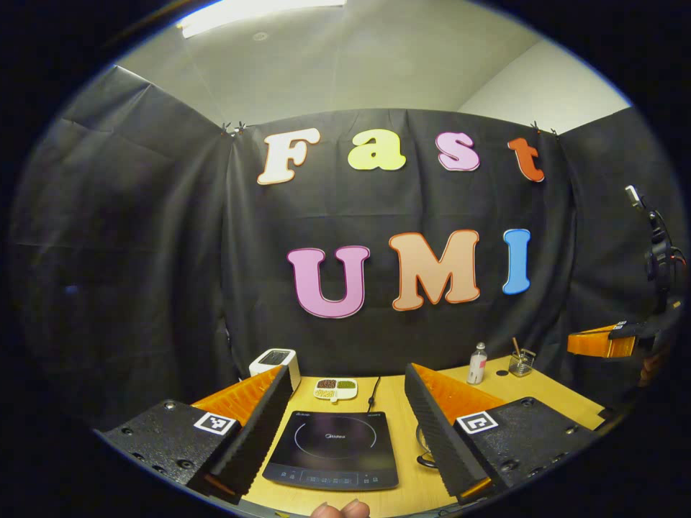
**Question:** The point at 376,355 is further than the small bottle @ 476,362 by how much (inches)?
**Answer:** 7.4

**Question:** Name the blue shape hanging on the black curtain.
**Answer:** A letter I

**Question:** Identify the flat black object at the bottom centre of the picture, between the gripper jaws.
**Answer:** It is an induction cooktop.

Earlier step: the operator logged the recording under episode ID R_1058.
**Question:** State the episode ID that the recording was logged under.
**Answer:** The recording was logged under episode ID R_1058.

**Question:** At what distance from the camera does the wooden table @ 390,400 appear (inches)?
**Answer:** 23.9

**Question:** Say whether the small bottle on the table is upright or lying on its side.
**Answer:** The small bottle is standing upright.

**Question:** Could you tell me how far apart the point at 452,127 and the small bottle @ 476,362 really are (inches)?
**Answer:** 41.3

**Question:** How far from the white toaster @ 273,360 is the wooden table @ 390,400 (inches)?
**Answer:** 16.6

